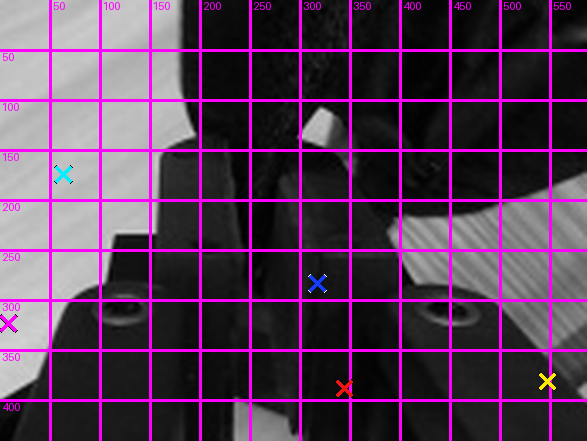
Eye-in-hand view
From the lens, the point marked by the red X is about 8.8 centimeters away.
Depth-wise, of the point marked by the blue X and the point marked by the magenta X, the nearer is the point marked by the blue X.
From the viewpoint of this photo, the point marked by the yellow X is 6.8 centimeters away.
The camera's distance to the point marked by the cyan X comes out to 25.9 centimeters.
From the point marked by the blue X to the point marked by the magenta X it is 18.3 centimeters.
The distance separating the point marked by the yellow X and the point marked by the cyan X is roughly 22.0 centimeters.
